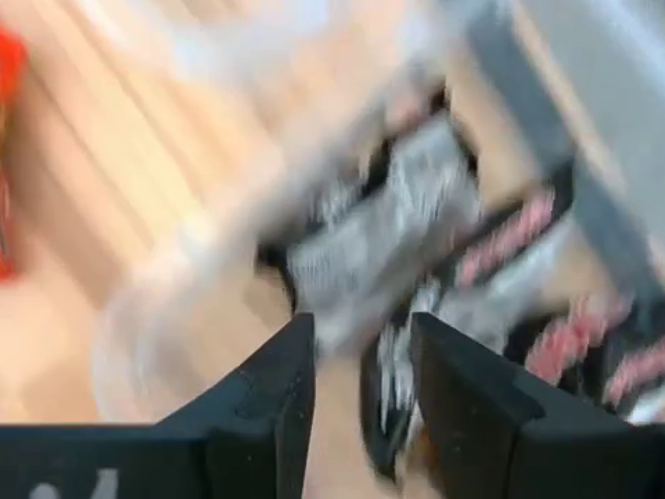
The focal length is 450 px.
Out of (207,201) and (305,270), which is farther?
(207,201)

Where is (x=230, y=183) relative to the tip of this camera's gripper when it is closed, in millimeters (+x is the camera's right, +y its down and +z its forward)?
(-70, -59, 161)

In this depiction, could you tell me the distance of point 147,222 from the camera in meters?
0.266

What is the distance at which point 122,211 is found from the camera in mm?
264

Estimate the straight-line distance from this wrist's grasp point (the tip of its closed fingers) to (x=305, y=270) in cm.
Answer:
10.2

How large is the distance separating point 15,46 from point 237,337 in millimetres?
203

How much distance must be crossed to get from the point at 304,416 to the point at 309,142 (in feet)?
0.704

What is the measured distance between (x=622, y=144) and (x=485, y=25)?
121 mm

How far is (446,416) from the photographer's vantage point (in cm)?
8.4

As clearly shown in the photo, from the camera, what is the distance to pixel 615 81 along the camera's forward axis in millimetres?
297

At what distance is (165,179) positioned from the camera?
0.266 metres

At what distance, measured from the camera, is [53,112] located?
0.259 m

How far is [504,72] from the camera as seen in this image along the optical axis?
0.944 ft

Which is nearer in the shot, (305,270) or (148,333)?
(305,270)

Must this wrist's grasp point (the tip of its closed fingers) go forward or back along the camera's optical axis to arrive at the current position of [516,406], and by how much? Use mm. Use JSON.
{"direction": "back", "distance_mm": 46}

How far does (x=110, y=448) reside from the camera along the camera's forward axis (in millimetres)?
34

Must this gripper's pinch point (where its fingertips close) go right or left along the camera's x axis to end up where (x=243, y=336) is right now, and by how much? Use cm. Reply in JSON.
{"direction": "left", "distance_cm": 6.3}

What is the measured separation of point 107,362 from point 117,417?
3.4 centimetres

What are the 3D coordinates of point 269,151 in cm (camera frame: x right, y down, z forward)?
(-3.8, -5.9, 27.3)

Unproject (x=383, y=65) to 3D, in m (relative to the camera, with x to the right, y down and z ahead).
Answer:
(0.032, -0.115, 0.281)

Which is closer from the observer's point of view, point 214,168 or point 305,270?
point 305,270

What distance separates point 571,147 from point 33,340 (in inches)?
13.94

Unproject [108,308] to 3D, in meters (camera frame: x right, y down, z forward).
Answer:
(-0.133, 0.035, 0.264)

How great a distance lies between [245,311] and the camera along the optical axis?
0.894 ft
